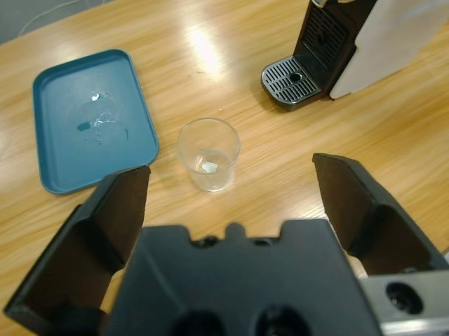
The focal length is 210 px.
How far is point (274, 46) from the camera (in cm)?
38.6
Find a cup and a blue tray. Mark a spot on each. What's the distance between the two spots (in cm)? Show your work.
Cup: at (208, 146), depth: about 30.8 cm
Blue tray: at (95, 132), depth: about 32.4 cm
Difference in the image plane: about 17.9 cm
Depth difference = 32.4 - 30.8 = 1.6 cm
Distance = sqrt(difference in the image plane^2 + depth difference^2) = sqrt(17.9^2 + 1.6^2) = 18.0 cm
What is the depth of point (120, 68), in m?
0.362
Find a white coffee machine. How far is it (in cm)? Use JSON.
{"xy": [354, 42], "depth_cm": 24.6}
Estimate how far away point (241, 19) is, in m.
0.407
